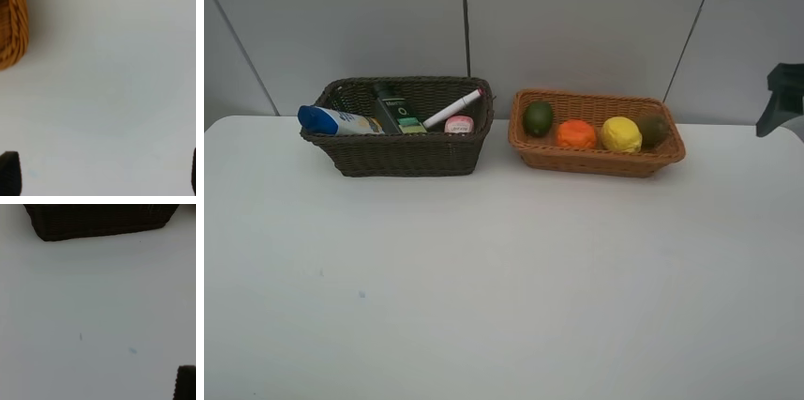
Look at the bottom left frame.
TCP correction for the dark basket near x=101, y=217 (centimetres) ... 5.3 to the right and 0.6 up
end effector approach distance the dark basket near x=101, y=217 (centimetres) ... 41.9
